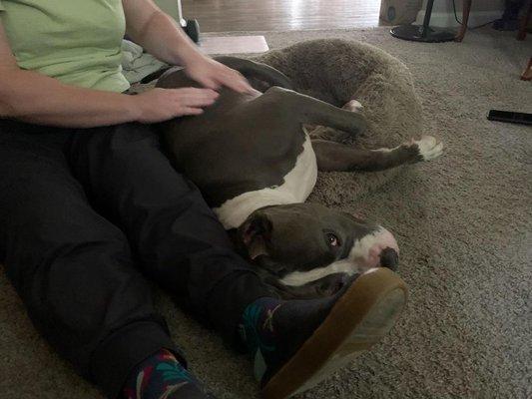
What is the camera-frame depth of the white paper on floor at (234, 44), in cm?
280.3
